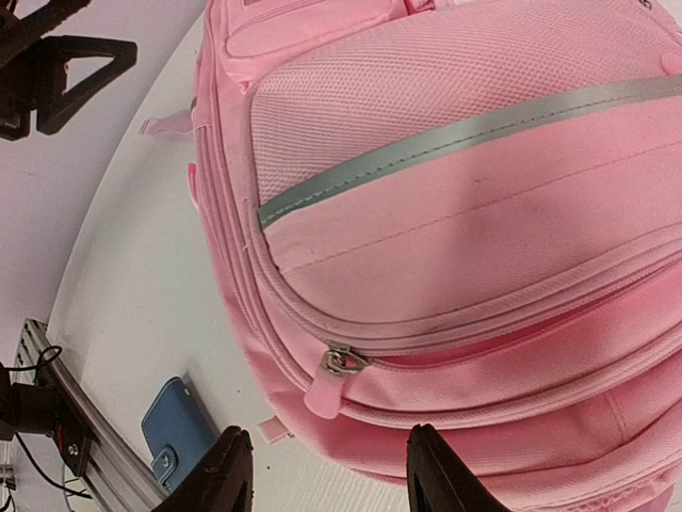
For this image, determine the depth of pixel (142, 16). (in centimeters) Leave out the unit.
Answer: 50.0
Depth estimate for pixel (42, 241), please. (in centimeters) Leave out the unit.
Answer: 45.4
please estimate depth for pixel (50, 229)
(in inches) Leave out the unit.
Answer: 18.2
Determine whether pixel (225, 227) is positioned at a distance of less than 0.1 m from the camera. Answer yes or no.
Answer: no
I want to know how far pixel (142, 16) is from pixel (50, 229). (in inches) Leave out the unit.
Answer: 15.9
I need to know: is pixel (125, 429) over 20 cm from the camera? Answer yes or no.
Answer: yes
